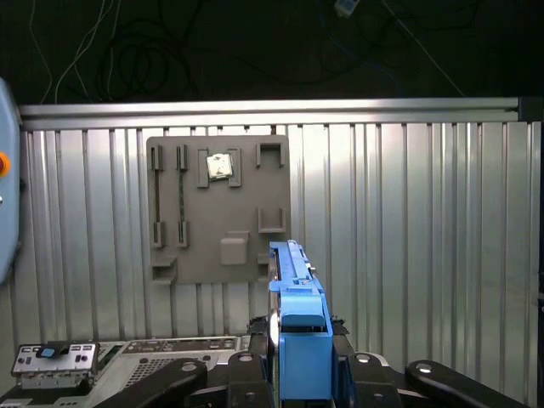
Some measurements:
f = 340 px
> How much farther from the camera is pixel (355, 95) than pixel (479, 253)?
a. 81.6cm b. 51.8cm
a
> How far off is pixel (524, 153) from whoever took this picture?
a. 81.7cm b. 52.0cm
b
> Need the closer of pixel (249, 291) and pixel (183, 18) to the camera.
a. pixel (183, 18) b. pixel (249, 291)
b
> camera to pixel (42, 161) distance pls
a. 48.8cm b. 72.6cm
a
> Is pixel (290, 168) less than 70cm from the camera?
a. Yes b. No
a
> I need the actual distance from pixel (290, 168) to pixel (42, 161), not the on-screen one.
a. 61.3cm b. 21.7cm c. 36.5cm d. 12.9cm
c
